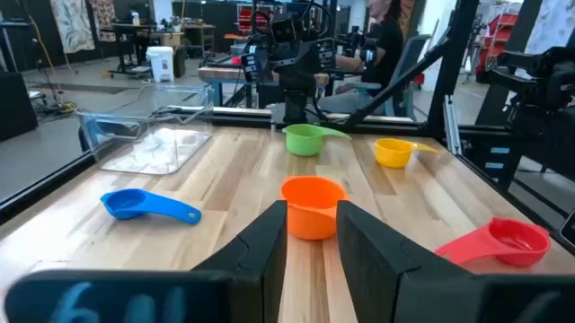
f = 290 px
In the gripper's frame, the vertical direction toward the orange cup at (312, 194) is down.
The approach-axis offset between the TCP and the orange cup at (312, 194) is 27.2 cm.
